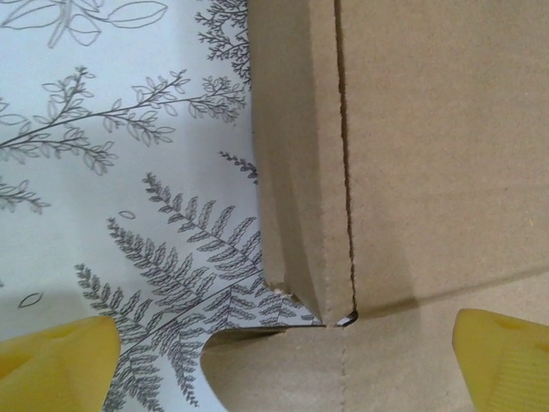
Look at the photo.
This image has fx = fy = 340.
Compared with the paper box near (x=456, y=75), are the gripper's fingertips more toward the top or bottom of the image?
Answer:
Bottom.
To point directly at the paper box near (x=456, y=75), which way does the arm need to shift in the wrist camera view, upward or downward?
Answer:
Up.
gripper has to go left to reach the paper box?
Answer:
No.
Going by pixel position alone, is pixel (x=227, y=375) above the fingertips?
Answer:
No.
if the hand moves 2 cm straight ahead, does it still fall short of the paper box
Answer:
Yes.
